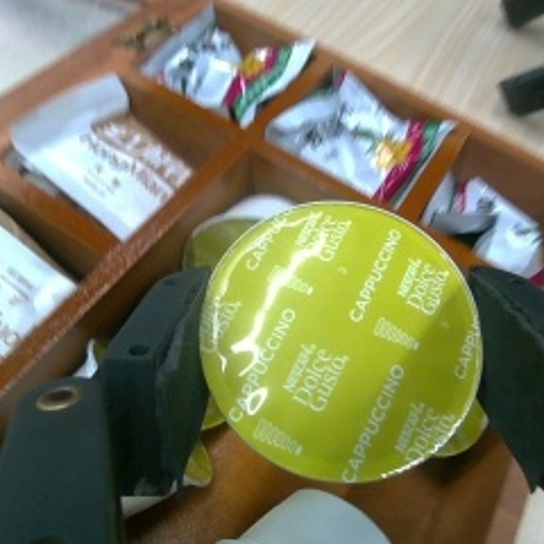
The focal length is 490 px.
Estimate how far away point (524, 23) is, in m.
0.34
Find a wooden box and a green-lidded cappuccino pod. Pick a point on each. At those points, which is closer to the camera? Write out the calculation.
Wooden box: pixel (454, 499), depth ~ 15.2 cm
Green-lidded cappuccino pod: pixel (341, 327), depth ~ 8.7 cm
Comparison: 8.7 < 15.2
Closer: green-lidded cappuccino pod
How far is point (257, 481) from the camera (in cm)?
16.4
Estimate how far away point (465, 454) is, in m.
0.17
